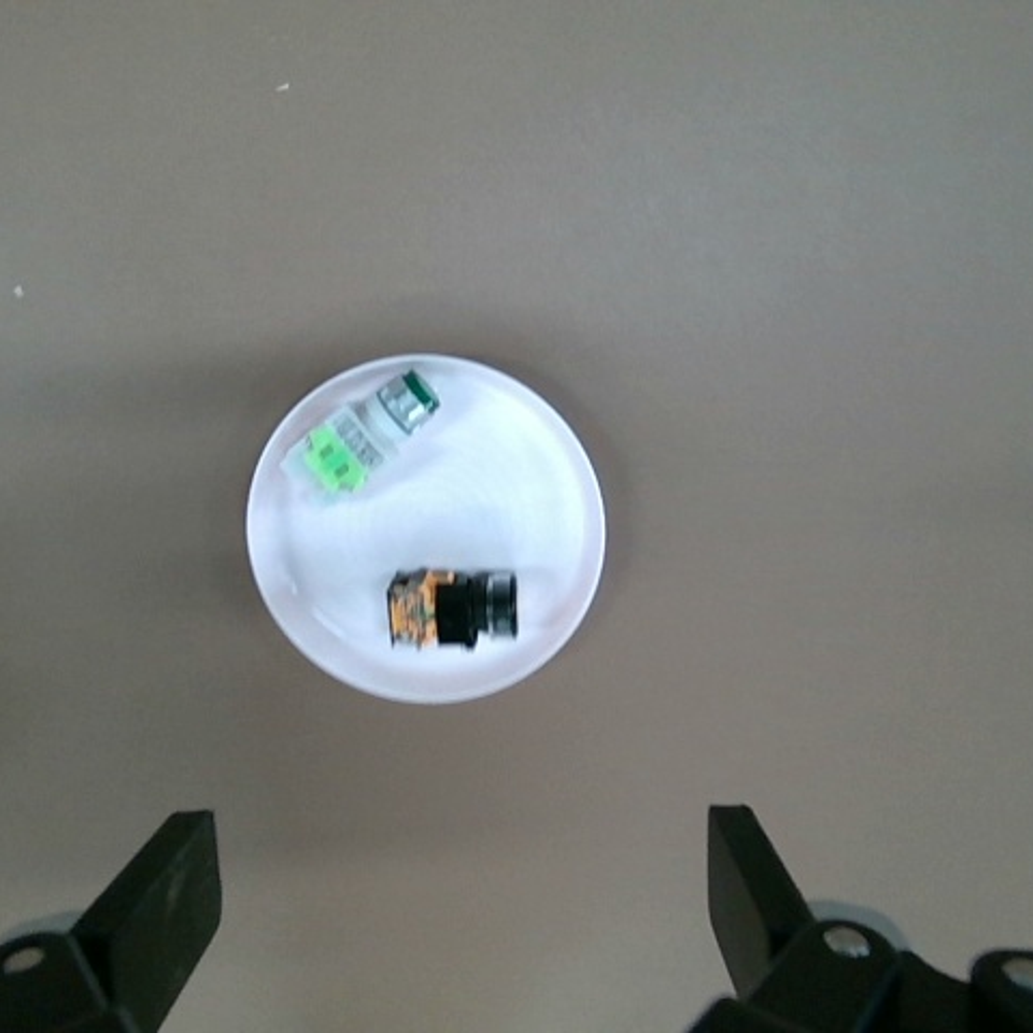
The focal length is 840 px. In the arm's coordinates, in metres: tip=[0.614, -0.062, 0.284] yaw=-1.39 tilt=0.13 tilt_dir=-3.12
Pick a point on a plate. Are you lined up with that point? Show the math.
Plate: pixel (491, 489)
Going straight down, the gripper lands at: (501, 501)
Offset right in the picture ≈ -0.005 m
Offset up in the picture ≈ 0.006 m
Picture right, in the arm's axes = (cos(yaw), sin(yaw)) = (cos(-1.39), sin(-1.39)) = (0.180, -0.984)
Picture up, in the arm's axes = (-sin(yaw), cos(yaw)) = (0.984, 0.180)
Move = offset right * picture right + offset up * picture up = -0.005 * (0.180, -0.984) + 0.006 * (0.984, 0.180) = (0.005, 0.006) m
New position = tip + move = (0.614, -0.062) + (0.005, 0.006) = (0.619, -0.056) m
Distance to move = sqrt(0.005^2 + 0.006^2) = 0.008 m
Lined up (within 0.02 m)? 0.008 < 0.02, so yes
